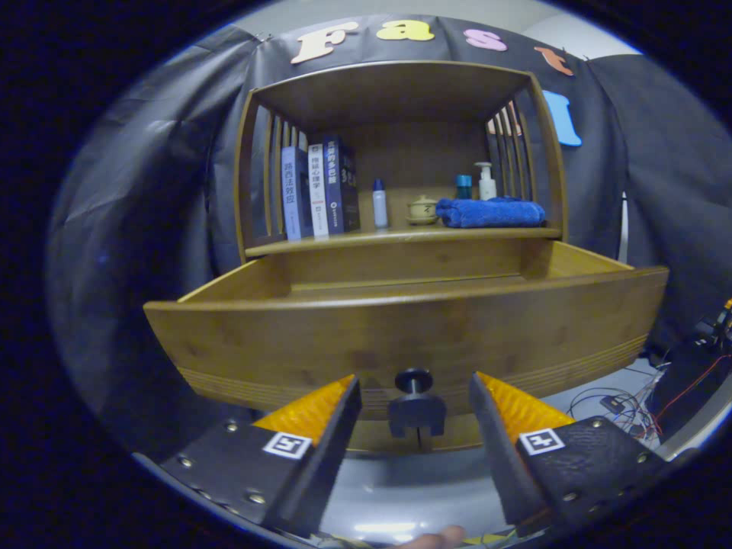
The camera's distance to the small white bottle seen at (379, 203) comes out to 58.4 cm.
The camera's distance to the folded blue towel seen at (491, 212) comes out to 36.5 cm.
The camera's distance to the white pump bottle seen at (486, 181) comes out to 54.7 cm.
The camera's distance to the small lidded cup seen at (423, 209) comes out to 55.6 cm.
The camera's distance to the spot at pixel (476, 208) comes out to 37.3 cm.
